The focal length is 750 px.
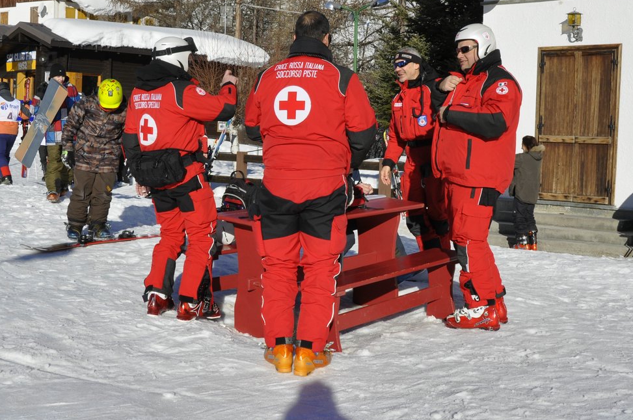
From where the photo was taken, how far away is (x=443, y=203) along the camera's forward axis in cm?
610

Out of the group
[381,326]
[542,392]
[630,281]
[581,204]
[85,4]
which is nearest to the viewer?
[542,392]

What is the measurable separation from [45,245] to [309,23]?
5.08 m

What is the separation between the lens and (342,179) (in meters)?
4.61

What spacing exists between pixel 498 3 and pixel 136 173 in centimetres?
833

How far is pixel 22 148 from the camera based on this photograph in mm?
12925

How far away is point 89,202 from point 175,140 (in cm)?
384

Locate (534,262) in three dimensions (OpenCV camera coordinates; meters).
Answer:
(2.56, 0.61, 8.78)

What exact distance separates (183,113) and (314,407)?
2.60 meters

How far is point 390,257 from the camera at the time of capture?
20.7ft

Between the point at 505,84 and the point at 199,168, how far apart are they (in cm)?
232

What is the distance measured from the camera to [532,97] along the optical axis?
1181 centimetres

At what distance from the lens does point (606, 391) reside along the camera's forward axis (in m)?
4.08

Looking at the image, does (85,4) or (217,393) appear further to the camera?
(85,4)

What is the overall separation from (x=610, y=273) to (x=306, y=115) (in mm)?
5109

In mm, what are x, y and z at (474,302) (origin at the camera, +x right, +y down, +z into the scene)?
(1161, 679, 5520)

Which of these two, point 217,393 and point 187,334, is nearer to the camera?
point 217,393

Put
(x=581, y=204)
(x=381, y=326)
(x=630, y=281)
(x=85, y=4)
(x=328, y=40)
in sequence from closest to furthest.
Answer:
1. (x=328, y=40)
2. (x=381, y=326)
3. (x=630, y=281)
4. (x=581, y=204)
5. (x=85, y=4)

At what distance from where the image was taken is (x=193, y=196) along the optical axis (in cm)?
564

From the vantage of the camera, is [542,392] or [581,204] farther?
[581,204]

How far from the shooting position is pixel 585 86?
11.3 meters

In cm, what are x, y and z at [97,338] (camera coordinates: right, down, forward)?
(-148, 87, 518)

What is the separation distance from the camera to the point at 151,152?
5.59 meters
